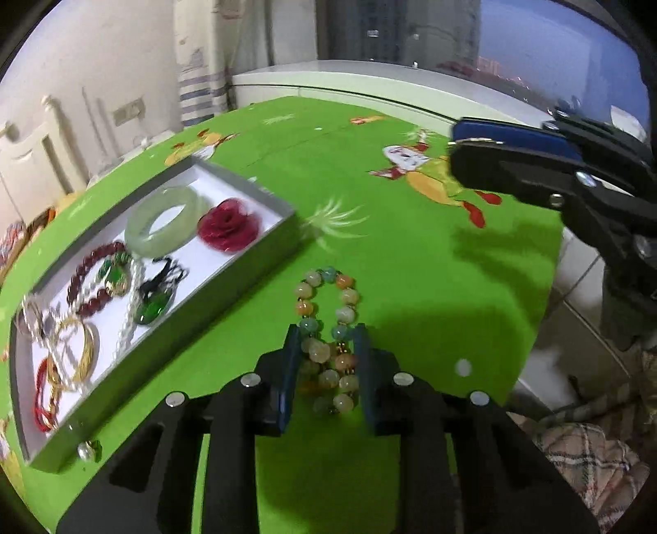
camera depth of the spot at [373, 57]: 67 cm
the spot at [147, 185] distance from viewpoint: 20 cm
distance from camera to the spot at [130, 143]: 85 cm
